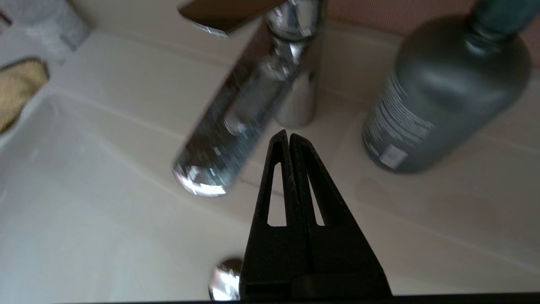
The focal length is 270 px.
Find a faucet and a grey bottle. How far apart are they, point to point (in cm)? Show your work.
Faucet: pixel (225, 146), depth: about 16.2 cm
Grey bottle: pixel (458, 79), depth: about 15.1 cm
Gap across the image: about 13.8 cm
Depth gap = 16.2 - 15.1 = 1.1 cm
Distance = sqrt(gap across the image^2 + depth gap^2) = sqrt(13.8^2 + 1.1^2) = 13.8 cm
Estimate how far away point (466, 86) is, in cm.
15.1
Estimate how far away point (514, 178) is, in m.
0.247
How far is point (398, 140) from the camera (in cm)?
20.2
